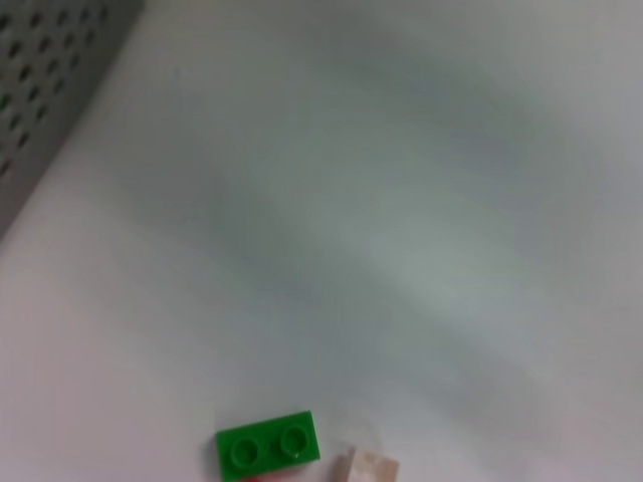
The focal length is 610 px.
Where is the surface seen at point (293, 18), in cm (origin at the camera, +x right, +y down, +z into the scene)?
(-0.9, -9.6, 26.1)

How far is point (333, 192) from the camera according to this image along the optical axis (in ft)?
0.78

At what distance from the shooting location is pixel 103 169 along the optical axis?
0.22 meters

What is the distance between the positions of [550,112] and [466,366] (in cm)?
12.1

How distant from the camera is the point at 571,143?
0.27 m

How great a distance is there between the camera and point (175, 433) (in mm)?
200

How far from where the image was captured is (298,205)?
0.768ft

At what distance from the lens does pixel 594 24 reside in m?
0.29

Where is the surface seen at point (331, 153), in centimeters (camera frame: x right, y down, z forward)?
(0.6, -3.7, 24.4)

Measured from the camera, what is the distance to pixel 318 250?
230 mm

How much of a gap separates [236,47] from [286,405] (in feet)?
0.47

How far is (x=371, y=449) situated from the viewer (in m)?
0.21

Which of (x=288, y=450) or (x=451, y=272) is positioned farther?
(x=451, y=272)

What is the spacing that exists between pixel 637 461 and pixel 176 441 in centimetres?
16.6

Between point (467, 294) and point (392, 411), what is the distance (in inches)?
2.12

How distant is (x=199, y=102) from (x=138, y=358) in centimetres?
10.1

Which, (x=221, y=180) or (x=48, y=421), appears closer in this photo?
(x=48, y=421)

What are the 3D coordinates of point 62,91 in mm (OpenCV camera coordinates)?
(-78, -48, 192)

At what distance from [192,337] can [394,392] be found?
7.3 centimetres

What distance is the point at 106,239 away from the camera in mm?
216
